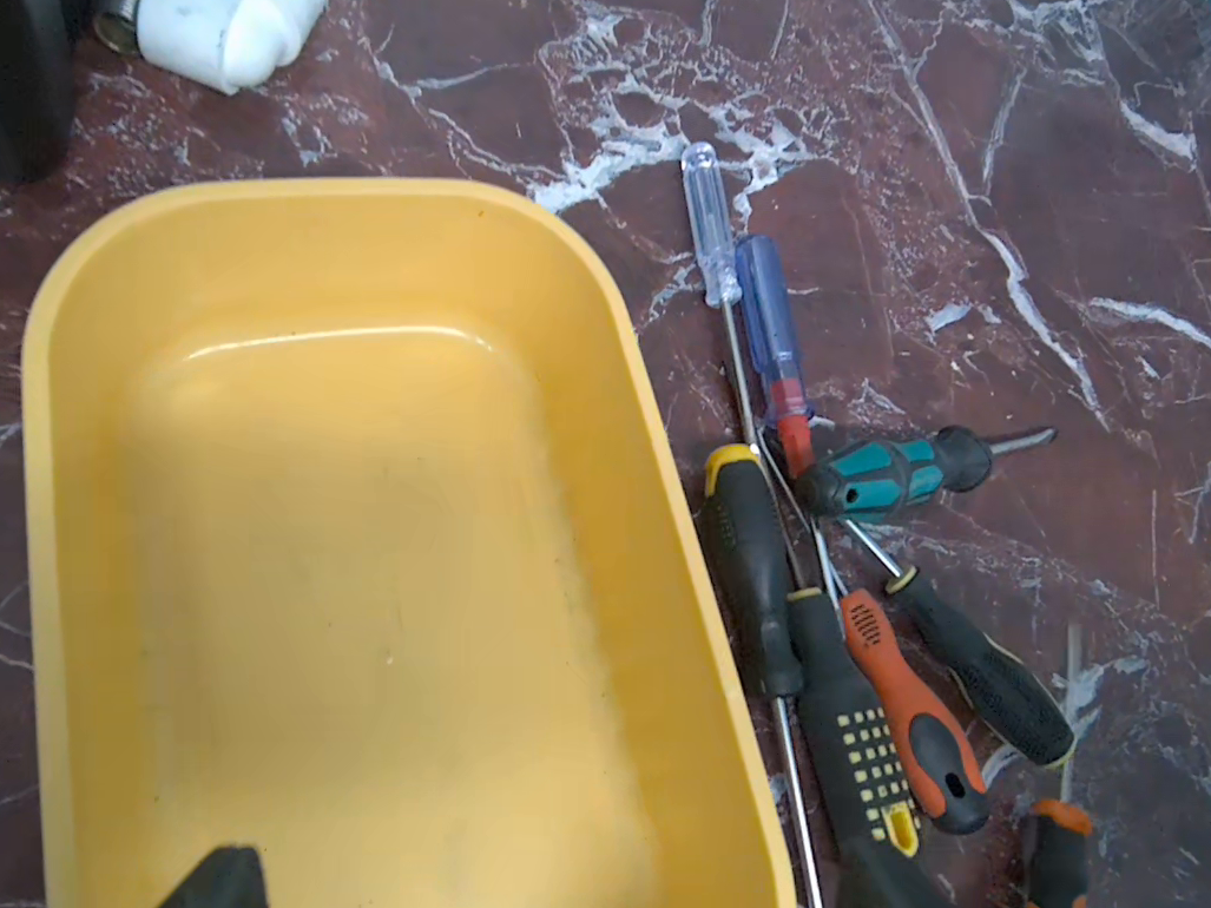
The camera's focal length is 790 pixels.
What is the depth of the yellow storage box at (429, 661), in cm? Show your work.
Actual size ≈ 16.5 cm
Edge pixels: (35, 680), (727, 647)
Size in pixels = √((727 - 35)² + (680 - 647)²) = 693 px
Distance = focal length · actual size / size in pixels = 790 · 16.5 / 693 = 18.8 cm
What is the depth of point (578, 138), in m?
0.360
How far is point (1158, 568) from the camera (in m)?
0.382
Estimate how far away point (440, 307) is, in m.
0.288
